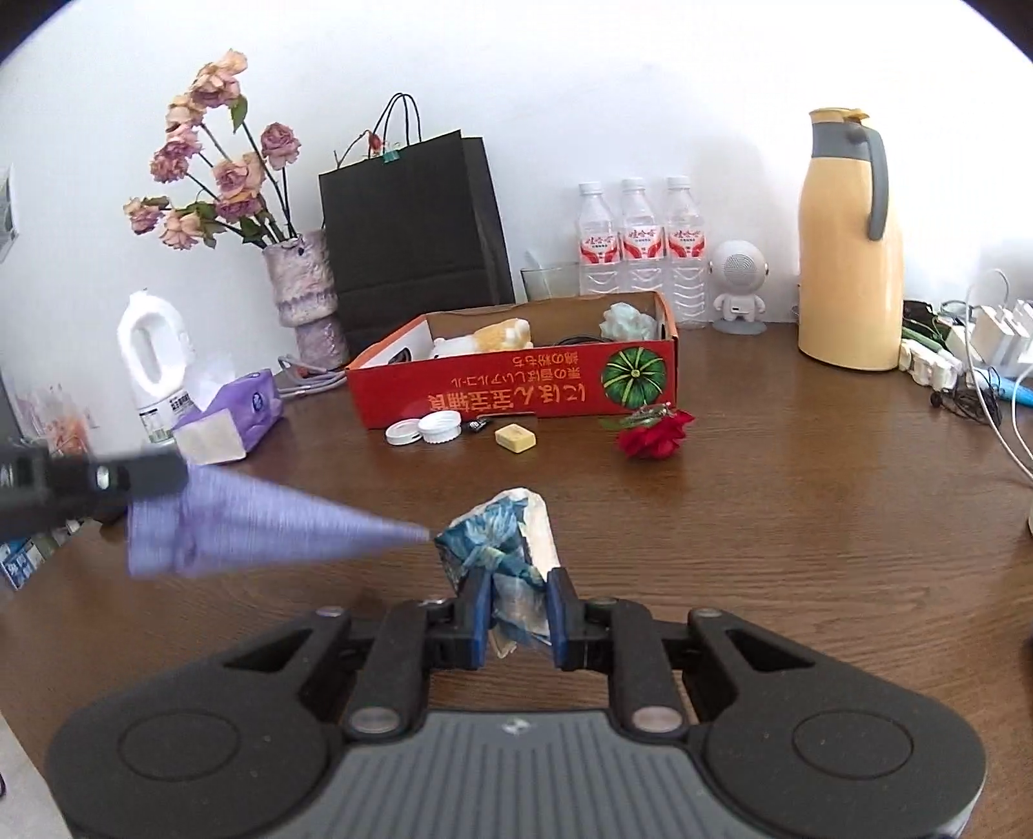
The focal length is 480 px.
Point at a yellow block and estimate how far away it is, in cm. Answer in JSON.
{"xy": [515, 437], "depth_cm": 39.9}
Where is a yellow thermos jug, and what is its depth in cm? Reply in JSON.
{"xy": [849, 252], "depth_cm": 38.9}
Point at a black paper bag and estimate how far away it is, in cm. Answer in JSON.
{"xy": [414, 239], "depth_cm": 60.4}
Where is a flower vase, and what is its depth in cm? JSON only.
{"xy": [304, 291], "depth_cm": 67.2}
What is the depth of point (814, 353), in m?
0.48
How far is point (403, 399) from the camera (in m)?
0.46
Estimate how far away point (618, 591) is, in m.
0.25
